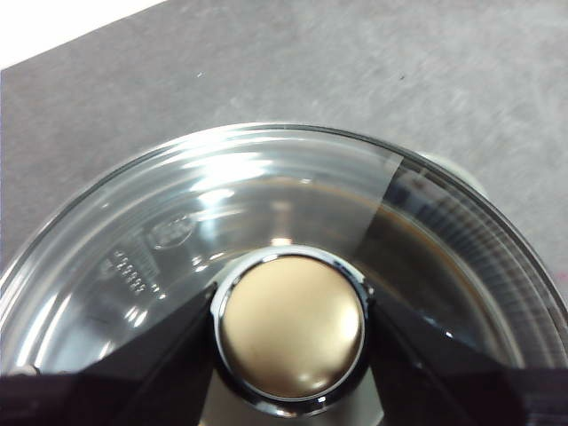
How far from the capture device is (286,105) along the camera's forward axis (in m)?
0.423

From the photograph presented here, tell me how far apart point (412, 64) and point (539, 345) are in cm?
38.3

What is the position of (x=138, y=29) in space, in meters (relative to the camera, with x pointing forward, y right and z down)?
(0.471, -0.177, -0.214)

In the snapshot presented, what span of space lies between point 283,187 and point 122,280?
8.7cm

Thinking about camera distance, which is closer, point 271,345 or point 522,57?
point 271,345

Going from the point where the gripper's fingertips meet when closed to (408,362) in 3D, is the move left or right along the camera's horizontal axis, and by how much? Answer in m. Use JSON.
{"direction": "right", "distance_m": 0.026}

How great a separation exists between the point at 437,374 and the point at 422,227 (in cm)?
12.0

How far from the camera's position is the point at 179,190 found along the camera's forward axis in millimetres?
192

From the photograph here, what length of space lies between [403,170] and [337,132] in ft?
0.120

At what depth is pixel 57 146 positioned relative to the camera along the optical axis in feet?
1.245

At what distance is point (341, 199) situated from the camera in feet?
0.663

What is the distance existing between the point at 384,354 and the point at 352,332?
10 millimetres

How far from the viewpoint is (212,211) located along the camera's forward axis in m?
0.200

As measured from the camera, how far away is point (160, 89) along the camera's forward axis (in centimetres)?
42.4

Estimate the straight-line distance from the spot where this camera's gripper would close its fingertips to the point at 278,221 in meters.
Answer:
0.078

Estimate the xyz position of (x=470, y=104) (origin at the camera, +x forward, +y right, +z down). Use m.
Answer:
(0.437, 0.194, -0.118)

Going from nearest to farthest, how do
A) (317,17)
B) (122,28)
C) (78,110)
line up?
(78,110) → (122,28) → (317,17)

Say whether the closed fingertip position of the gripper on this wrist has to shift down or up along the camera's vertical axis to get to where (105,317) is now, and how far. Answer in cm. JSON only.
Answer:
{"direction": "down", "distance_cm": 1.9}

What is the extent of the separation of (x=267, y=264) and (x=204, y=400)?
0.042 m

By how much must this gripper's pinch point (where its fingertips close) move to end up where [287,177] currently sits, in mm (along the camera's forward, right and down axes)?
(69, -1, -45)

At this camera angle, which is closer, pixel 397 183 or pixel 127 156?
pixel 397 183

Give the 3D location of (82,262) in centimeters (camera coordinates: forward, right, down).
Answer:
(17.3, -8.9, 2.1)

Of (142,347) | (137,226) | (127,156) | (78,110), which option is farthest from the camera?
(78,110)

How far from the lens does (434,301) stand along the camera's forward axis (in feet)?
0.613

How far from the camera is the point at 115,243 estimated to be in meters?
0.181

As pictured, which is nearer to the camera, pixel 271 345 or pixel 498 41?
pixel 271 345

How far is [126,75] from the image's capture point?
0.431 meters
